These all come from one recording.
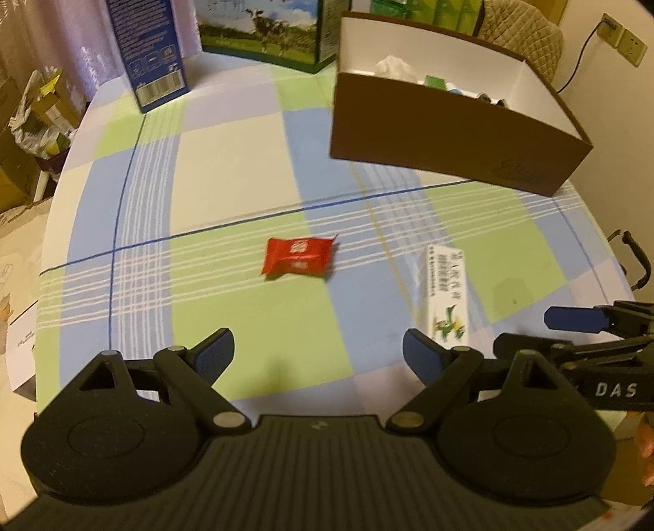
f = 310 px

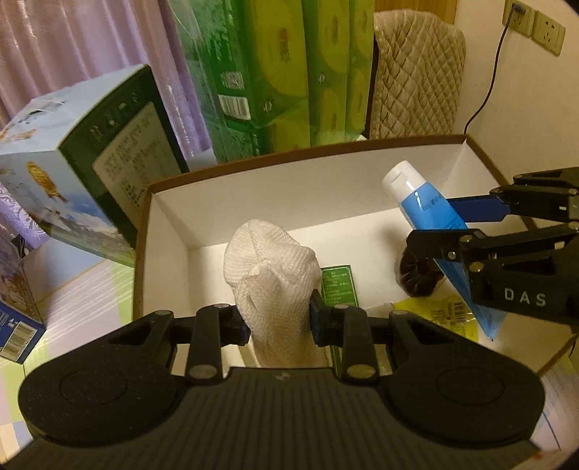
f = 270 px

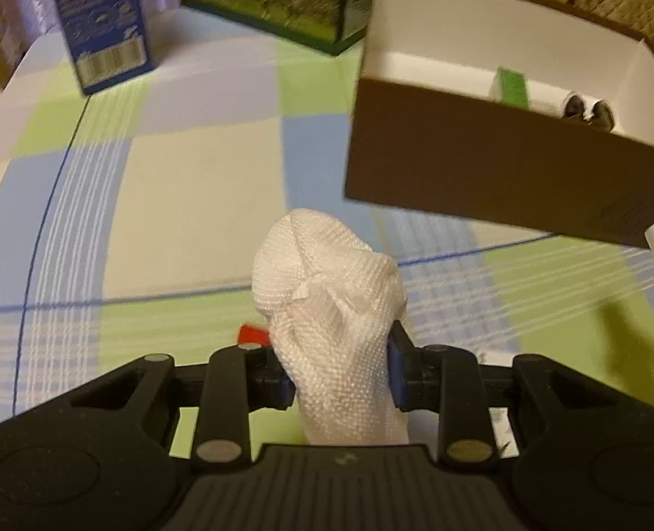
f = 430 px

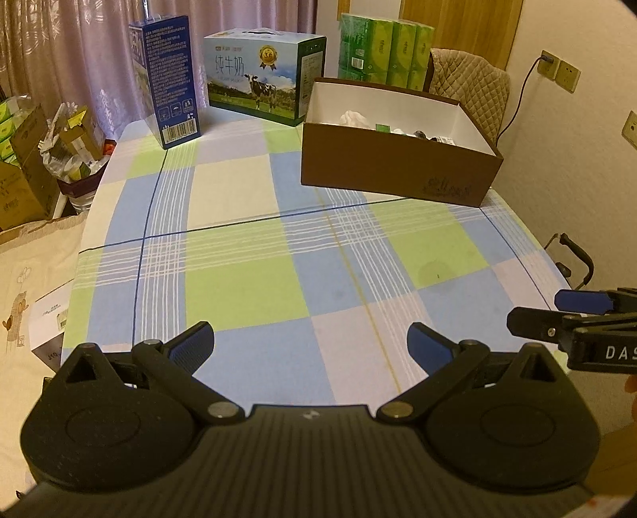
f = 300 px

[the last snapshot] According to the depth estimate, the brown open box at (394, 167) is 452mm from the camera.
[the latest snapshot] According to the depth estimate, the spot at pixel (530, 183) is 840mm from the camera.
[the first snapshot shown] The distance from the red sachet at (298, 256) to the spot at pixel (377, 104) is 172mm.
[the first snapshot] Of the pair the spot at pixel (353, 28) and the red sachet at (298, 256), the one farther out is the spot at pixel (353, 28).
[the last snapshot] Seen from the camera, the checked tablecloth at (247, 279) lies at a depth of 374mm.
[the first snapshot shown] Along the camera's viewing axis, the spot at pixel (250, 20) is 392mm out.
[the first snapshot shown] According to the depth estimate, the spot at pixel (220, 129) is 373mm from the camera.
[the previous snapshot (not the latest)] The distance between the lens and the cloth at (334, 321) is 119mm.
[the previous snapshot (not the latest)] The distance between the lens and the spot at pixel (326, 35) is 431mm.
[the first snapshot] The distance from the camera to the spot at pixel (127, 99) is 412mm.
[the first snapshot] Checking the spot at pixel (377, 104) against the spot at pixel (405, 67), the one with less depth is the spot at pixel (377, 104).
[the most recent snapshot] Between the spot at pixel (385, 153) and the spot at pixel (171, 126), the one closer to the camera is the spot at pixel (385, 153).
